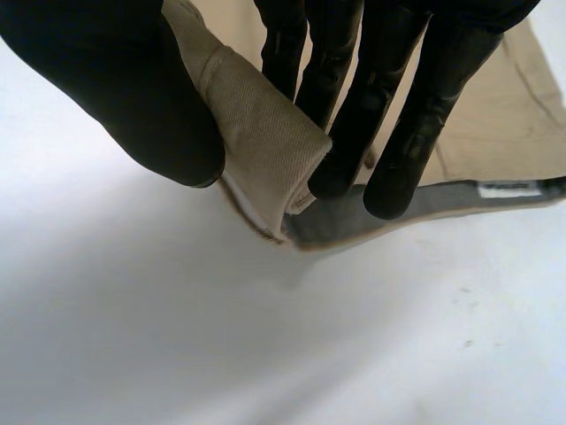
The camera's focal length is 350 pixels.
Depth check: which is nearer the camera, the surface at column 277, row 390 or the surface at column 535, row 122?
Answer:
surface at column 277, row 390
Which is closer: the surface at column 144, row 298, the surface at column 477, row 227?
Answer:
surface at column 144, row 298
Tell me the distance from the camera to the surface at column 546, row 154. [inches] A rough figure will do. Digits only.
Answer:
11
